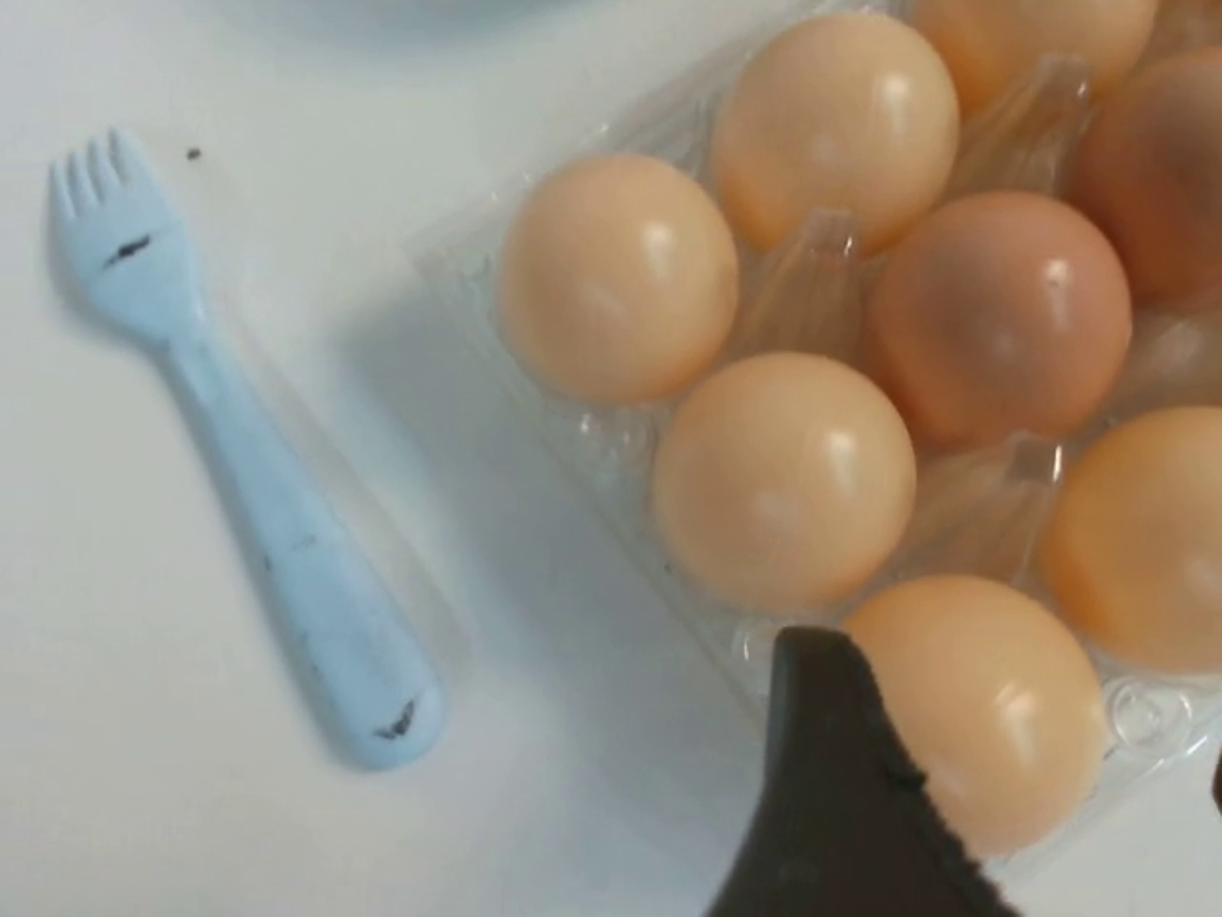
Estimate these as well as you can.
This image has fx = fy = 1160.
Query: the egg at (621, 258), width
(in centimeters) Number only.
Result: 4.3
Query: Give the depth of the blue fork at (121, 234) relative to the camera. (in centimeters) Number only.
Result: 26.5
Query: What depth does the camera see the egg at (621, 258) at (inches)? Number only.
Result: 7.9
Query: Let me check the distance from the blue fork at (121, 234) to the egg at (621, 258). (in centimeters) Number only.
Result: 13.1
